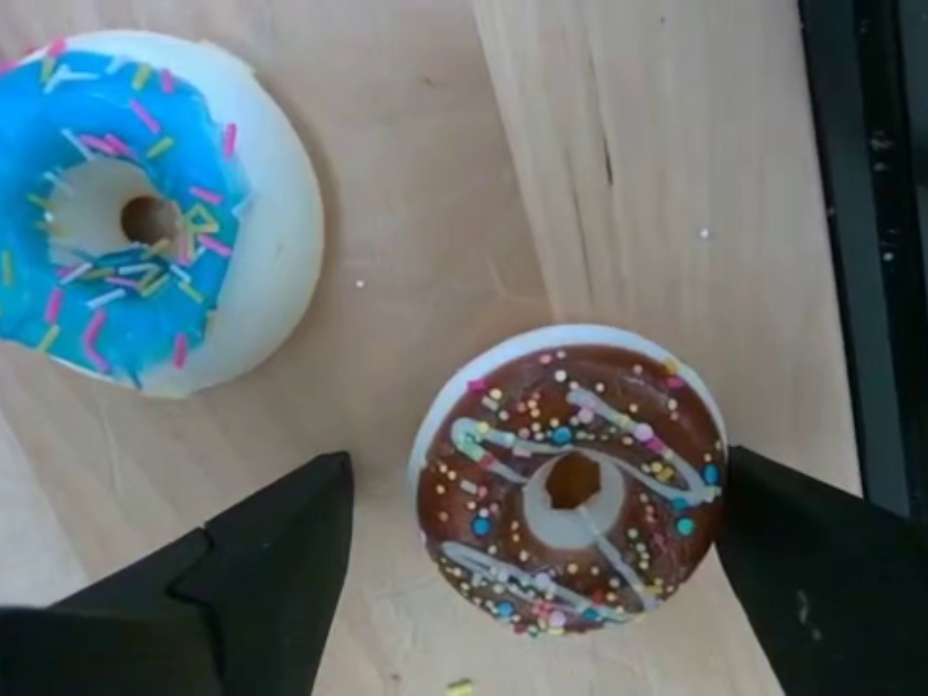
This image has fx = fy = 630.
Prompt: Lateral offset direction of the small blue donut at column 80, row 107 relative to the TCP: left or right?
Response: Left.

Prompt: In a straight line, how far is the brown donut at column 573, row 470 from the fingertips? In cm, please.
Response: 1.8 cm.

